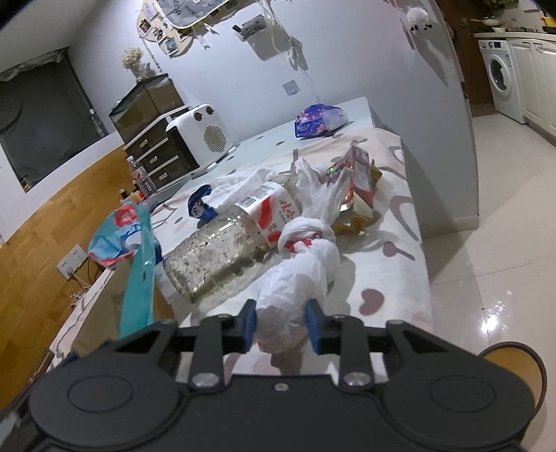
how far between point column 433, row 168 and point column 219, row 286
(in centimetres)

about 105.6 cm

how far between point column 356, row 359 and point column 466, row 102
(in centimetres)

about 114.6 cm

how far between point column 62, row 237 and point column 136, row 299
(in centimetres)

about 117.8 cm

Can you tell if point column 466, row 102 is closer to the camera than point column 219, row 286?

no

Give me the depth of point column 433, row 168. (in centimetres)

about 96.0 cm

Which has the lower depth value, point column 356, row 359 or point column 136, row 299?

point column 356, row 359

